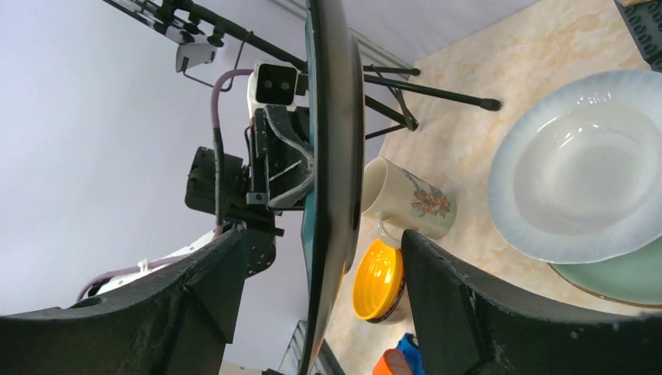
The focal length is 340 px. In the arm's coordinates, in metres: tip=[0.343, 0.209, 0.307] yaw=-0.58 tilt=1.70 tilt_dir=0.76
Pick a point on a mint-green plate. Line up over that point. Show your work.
Mint-green plate: at (624, 277)
Spot straight below the gripper: below the picture
Gap right in the picture ≈ 0.026 m
Gap up in the picture ≈ 0.073 m
Picture right, in the arm's axes = (cos(yaw), sin(yaw)) = (cos(-0.58), sin(-0.58)) = (0.836, -0.548)
Picture up, in the arm's axes = (-sin(yaw), cos(yaw)) = (0.548, 0.836)
Move = gap right × picture right + gap up × picture up = 0.026 × (0.836, -0.548) + 0.073 × (0.548, 0.836) = (0.062, 0.047) m
New position = tip + move = (0.343, 0.209) + (0.062, 0.047) = (0.405, 0.256) m
Length of the move = √(0.062² + 0.047²) = 0.078 m
Lined up before the move (within 0.02 m)? 0.078 ≥ 0.02, so no
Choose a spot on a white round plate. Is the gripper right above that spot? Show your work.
White round plate: at (575, 193)
Spot straight below the gripper: below the picture
Gap right in the picture ≈ 0.049 m
Gap up in the picture ≈ 0.153 m
Picture right, in the arm's axes = (cos(yaw), sin(yaw)) = (cos(-0.58), sin(-0.58)) = (0.836, -0.548)
Picture up, in the arm's axes = (-sin(yaw), cos(yaw)) = (0.548, 0.836)
Move = gap right × picture right + gap up × picture up = 0.049 × (0.836, -0.548) + 0.153 × (0.548, 0.836) = (0.125, 0.101) m
New position = tip + move = (0.343, 0.209) + (0.125, 0.101) = (0.468, 0.310) m
Length of the move = √(0.125² + 0.101²) = 0.161 m
Lined up (within 0.02 m)? 0.161 ≥ 0.02, so no
